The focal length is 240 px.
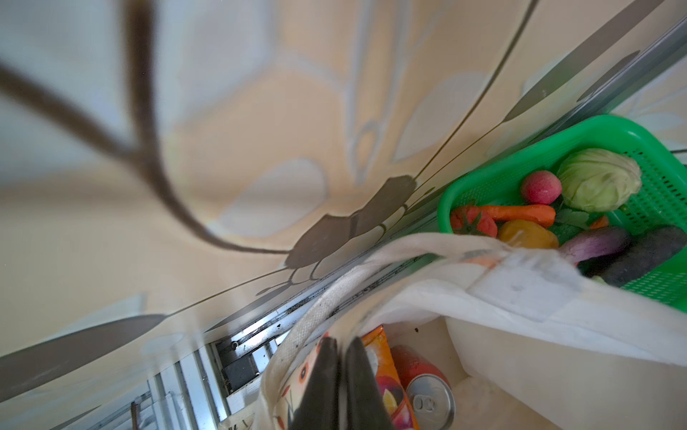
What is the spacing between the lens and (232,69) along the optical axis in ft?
0.181

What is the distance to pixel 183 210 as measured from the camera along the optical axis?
8.6 cm

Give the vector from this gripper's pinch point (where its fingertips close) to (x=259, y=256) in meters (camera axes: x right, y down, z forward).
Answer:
(-0.058, -0.024, 0.074)

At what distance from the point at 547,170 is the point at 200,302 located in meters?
0.527

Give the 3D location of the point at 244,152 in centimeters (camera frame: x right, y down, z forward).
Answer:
(-3.2, -1.9, 7.9)

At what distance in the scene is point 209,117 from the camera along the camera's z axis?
0.203 feet

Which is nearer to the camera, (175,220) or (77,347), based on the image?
(175,220)

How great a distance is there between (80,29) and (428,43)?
90 mm

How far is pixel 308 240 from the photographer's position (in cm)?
20.2

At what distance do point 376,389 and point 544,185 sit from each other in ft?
1.519

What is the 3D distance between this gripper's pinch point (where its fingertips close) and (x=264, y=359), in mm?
348

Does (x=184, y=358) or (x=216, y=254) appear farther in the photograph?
(x=184, y=358)

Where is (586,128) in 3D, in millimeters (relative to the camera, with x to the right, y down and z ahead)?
(389, -128, 381)

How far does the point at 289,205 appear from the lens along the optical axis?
5.06 inches

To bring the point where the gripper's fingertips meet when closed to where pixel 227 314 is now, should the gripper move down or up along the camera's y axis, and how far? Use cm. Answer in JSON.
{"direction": "down", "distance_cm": 5.4}

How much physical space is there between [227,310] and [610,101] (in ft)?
2.045

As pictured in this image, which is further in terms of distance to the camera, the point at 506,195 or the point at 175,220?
the point at 506,195

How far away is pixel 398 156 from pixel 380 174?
16 millimetres

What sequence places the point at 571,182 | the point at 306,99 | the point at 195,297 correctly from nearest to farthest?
1. the point at 306,99
2. the point at 195,297
3. the point at 571,182

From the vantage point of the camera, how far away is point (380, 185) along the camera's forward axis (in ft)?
0.593

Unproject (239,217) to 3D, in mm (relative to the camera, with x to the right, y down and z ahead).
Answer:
(-48, 1, 112)

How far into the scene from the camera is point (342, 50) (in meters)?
0.067

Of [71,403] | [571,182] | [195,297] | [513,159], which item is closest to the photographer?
[195,297]

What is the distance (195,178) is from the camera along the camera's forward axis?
0.251 ft

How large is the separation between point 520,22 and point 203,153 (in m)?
0.137

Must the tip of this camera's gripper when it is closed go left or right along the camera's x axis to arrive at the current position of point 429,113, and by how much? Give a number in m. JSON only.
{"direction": "right", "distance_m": 0.048}

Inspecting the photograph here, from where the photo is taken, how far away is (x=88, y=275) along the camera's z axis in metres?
0.088
